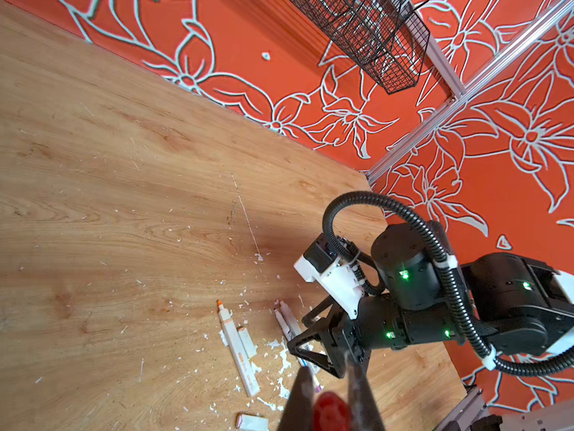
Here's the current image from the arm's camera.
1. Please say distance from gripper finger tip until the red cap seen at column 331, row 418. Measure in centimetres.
Estimated at 1.8 cm.
